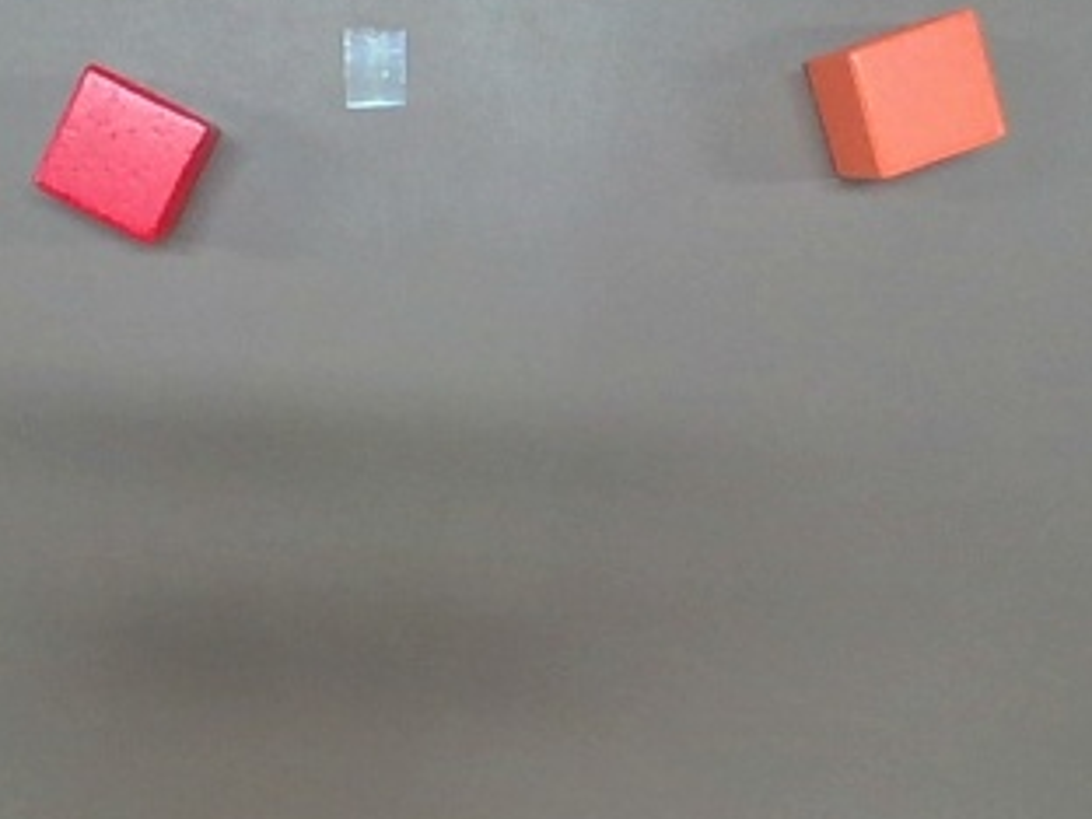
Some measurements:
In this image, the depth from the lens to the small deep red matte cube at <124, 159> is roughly 49.4 cm.
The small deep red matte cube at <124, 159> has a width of 5.1 cm.
